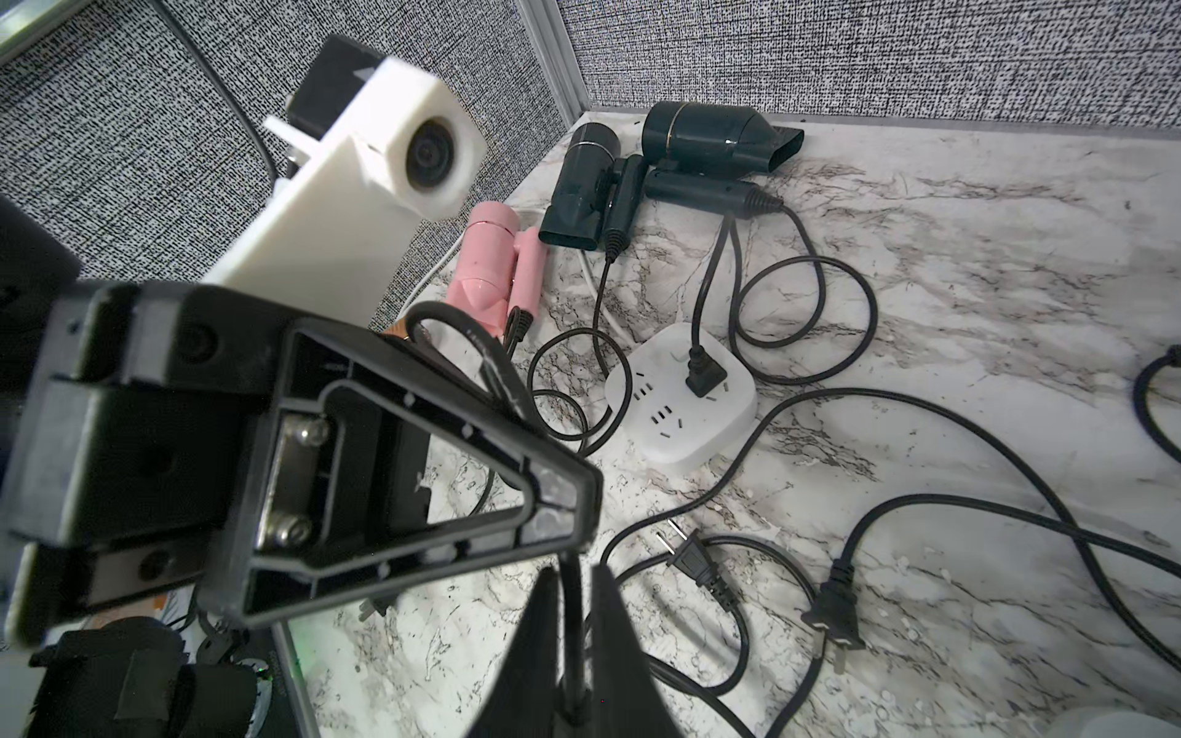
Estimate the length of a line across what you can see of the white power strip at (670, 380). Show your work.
Physical span ≈ 10.4 cm
Opposite edges: (643, 343), (721, 449)
Span in the image = √((721 − 643)² + (449 − 343)²) = 132 px
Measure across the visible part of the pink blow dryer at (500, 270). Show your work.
Physical span ≈ 9.7 cm
Opposite edges: (458, 258), (541, 282)
Span in the image = √((541 − 458)² + (282 − 258)²) = 86 px
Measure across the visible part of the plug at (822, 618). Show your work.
Physical span ≈ 2.9 cm
Opposite edges: (803, 622), (856, 613)
Span in the image = √((856 − 803)² + (622 − 613)²) = 54 px
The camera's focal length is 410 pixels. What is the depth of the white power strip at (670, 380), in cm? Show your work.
Depth = focal length × physical span / span in the image = 410 × 10.4 / 132 = 32.3 cm
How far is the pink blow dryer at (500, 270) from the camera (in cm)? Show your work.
Depth = focal length × physical span / span in the image = 410 × 9.7 / 86 = 46.2 cm
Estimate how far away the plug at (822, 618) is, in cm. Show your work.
Depth = focal length × physical span / span in the image = 410 × 2.9 / 54 = 22.0 cm
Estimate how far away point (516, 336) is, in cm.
44.1
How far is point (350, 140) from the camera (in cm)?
11.0
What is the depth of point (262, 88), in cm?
46.9
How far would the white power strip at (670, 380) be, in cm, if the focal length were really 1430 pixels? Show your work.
Depth = focal length × physical span / span in the image = 1430 × 10.4 / 132 = 112.7 cm
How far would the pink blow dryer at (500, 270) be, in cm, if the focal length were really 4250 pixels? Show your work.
Depth = focal length × physical span / span in the image = 4250 × 9.7 / 86 = 479.4 cm
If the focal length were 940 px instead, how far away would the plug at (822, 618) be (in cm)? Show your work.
Depth = focal length × physical span / span in the image = 940 × 2.9 / 54 = 50.5 cm
